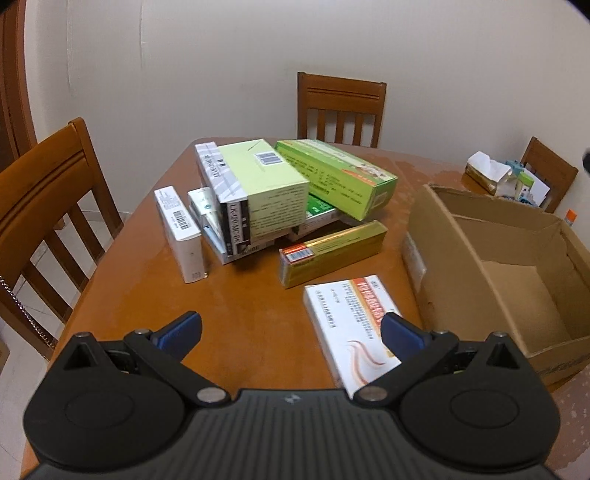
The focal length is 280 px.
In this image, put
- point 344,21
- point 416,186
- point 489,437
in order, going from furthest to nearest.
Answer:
1. point 344,21
2. point 416,186
3. point 489,437

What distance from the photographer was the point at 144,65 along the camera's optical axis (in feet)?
2.799

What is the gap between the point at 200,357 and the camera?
21.6 cm

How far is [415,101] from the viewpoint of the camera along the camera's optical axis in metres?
1.075

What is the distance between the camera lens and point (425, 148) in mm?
1232

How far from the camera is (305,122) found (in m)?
1.085

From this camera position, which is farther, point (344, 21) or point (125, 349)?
point (344, 21)

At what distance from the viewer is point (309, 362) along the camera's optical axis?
225mm

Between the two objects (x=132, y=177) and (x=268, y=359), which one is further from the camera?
(x=132, y=177)

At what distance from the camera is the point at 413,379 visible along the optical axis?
65 millimetres

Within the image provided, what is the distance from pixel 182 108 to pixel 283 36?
1.732 ft

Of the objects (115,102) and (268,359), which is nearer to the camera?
(268,359)

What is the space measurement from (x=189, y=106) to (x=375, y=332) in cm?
117.2

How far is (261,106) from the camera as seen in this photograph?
1.065 meters

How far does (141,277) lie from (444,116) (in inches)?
56.77

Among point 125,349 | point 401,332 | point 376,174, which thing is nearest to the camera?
point 125,349

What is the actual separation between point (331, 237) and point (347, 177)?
0.067 meters

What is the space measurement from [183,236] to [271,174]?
0.319 feet

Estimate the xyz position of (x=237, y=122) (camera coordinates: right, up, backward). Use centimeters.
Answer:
(-24.7, 55.2, -110.1)

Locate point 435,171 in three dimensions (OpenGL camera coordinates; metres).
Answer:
(0.357, 0.194, -0.609)

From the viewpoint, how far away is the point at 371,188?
0.269 m

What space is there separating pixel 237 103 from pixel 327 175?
3.132 ft

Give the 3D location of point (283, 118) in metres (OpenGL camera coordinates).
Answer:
(-0.044, 0.572, -1.113)
